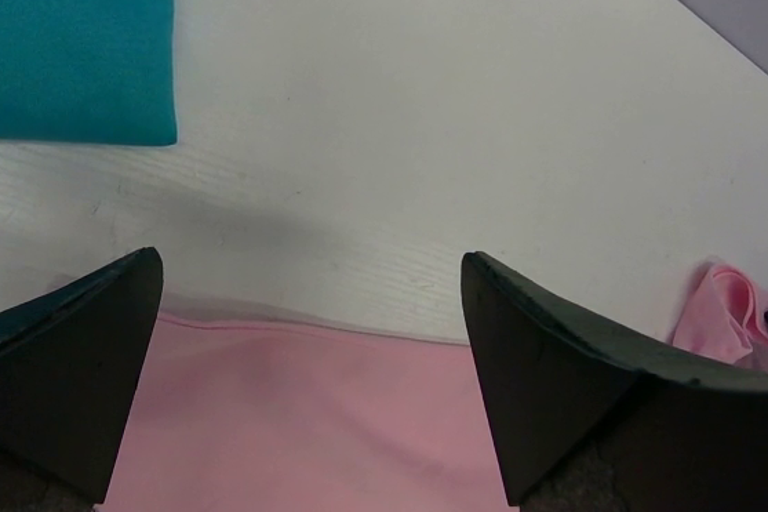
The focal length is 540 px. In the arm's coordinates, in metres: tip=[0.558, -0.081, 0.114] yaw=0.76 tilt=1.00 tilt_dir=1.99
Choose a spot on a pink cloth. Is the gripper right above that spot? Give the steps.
Pink cloth: at (265, 422)
Spot straight below the gripper: (225, 242)
Offset right in the image ≈ 0.021 m
Offset up in the image ≈ -0.081 m
Image right, in the arm's axes = (cos(yaw), sin(yaw)) = (cos(0.76), sin(0.76)) = (0.725, 0.689)
Image up, in the arm's axes = (-sin(yaw), cos(yaw)) = (-0.689, 0.725)
Move = offset right × image right + offset up × image up = 0.021 × (0.725, 0.689) + (-0.081) × (-0.689, 0.725) = (0.071, -0.044) m
Target = tip + move = (0.558, -0.081) + (0.071, -0.044) = (0.629, -0.125) m
Distance to move = √(0.071² + (-0.044)²) = 0.084 m
Lined up (within 0.02 m)? 0.084 ≥ 0.02, so no
